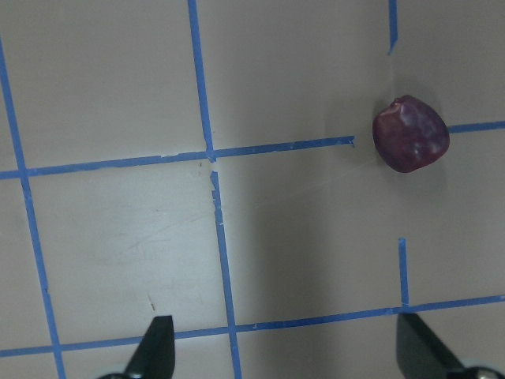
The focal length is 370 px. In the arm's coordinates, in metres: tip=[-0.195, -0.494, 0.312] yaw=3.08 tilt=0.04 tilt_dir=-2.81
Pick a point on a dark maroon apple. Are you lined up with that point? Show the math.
Dark maroon apple: at (411, 133)
Spot straight below the gripper: (257, 211)
Gap right in the picture ≈ 0.175 m
Gap up in the picture ≈ 0.094 m
Picture right, in the arm's axes = (cos(yaw), sin(yaw)) = (cos(3.08), sin(3.08)) = (-0.998, 0.062)
Picture up, in the arm's axes = (-sin(yaw), cos(yaw)) = (-0.062, -0.998)
Move = gap right * picture right + gap up * picture up = 0.175 * (-0.998, 0.062) + 0.094 * (-0.062, -0.998) = (-0.180, -0.083) m
New position = tip + move = (-0.195, -0.494) + (-0.180, -0.083) = (-0.375, -0.577) m
Distance to move = sqrt((-0.180)^2 + (-0.083)^2) = 0.198 m
Lined up (within 0.02 m)? 0.198 >= 0.02, so no
